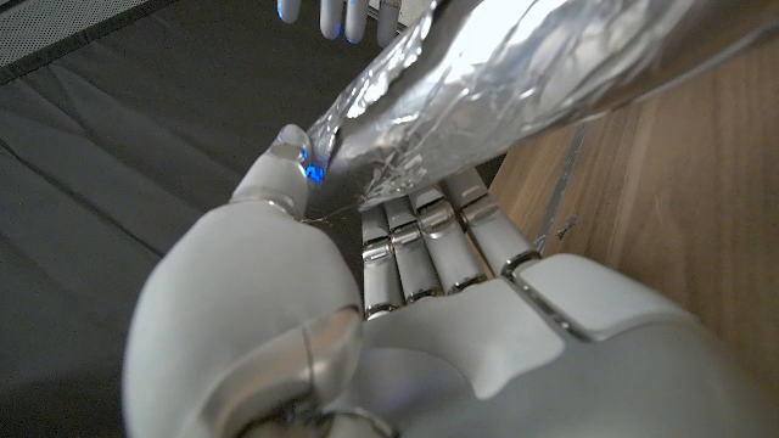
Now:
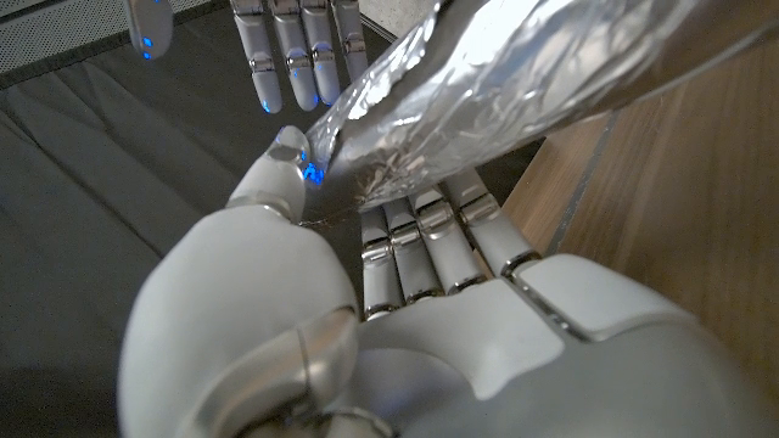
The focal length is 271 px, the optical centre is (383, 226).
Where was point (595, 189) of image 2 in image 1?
[593, 135]
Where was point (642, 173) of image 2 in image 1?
[639, 111]
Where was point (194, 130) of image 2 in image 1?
[178, 126]
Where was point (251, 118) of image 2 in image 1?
[235, 108]
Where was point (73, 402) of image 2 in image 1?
[94, 407]
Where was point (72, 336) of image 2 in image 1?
[82, 344]
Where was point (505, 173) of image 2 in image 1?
hidden
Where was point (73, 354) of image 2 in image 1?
[86, 362]
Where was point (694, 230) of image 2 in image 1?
[699, 152]
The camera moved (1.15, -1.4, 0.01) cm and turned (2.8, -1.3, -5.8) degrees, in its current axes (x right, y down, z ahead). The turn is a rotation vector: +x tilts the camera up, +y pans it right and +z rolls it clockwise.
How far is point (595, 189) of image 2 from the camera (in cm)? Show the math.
In image 1: (593, 135)
Lens distortion: small, but non-square pixels can throw off triangulation
Depth ~ 26.8 cm
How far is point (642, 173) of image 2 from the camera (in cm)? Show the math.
In image 1: (639, 111)
Lens distortion: small, but non-square pixels can throw off triangulation
Depth ~ 21.9 cm
